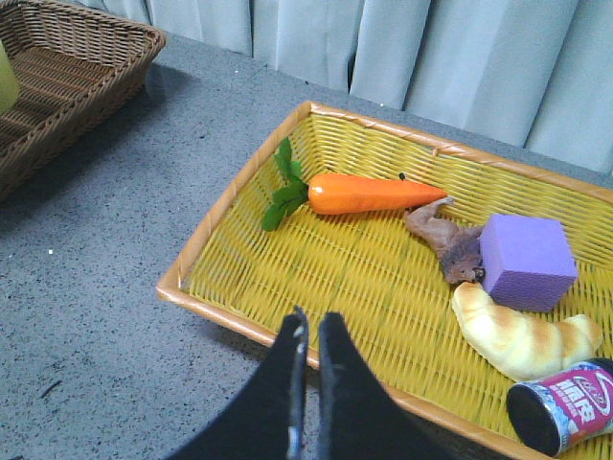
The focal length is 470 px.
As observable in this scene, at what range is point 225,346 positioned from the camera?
0.375m

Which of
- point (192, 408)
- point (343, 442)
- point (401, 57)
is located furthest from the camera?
point (401, 57)

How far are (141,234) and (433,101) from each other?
40.4 centimetres

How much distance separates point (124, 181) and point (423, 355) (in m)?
0.341

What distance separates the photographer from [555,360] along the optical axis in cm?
34.4

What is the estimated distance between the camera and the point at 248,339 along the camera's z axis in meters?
0.381

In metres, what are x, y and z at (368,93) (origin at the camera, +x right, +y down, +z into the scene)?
(0.079, -0.171, 0.636)

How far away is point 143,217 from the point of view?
0.461 m

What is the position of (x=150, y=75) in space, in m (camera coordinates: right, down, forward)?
(-0.214, -0.195, 0.635)

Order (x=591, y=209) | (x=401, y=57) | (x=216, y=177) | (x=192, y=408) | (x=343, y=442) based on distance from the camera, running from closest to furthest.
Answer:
(x=343, y=442) → (x=192, y=408) → (x=591, y=209) → (x=216, y=177) → (x=401, y=57)

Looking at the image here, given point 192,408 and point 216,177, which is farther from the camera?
point 216,177

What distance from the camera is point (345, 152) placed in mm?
509

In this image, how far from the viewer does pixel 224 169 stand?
52.1cm

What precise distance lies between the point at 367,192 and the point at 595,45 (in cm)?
31.1

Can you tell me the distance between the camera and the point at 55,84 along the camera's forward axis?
578mm

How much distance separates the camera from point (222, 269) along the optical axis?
38.0 cm

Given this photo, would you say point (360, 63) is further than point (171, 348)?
Yes

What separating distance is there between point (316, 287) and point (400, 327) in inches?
3.11

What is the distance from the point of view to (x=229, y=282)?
385 millimetres

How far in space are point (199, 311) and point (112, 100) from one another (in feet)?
1.102

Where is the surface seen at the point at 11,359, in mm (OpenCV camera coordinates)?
(-223, 104, 352)

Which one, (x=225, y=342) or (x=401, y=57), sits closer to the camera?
(x=225, y=342)

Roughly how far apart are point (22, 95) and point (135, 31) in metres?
0.153
